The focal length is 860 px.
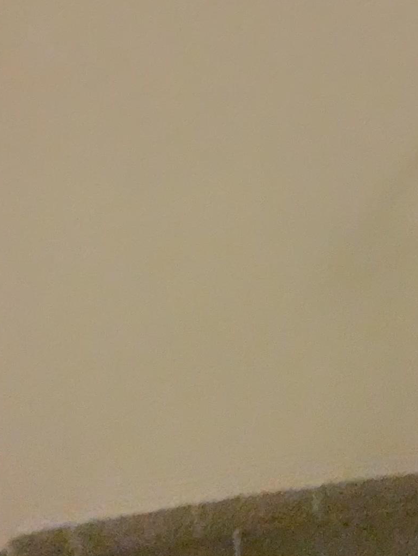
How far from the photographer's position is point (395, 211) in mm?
1958

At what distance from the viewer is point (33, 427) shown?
83.3 inches

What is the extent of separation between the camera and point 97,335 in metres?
2.05

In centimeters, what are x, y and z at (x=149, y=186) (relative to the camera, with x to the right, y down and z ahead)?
(-13, -21, 193)

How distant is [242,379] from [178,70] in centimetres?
76

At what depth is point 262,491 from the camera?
2.19 metres

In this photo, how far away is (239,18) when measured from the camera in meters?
1.82

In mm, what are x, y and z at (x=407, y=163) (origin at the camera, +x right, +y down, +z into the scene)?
(450, -261, 1920)

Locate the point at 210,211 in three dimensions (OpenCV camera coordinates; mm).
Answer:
(4, -153, 1952)

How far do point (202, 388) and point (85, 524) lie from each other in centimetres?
47

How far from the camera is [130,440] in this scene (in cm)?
214

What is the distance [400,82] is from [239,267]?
1.82ft

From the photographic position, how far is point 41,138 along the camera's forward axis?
1889mm

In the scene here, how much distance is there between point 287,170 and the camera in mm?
1924

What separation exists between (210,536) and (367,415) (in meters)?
0.49

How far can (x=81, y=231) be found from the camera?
1.96m
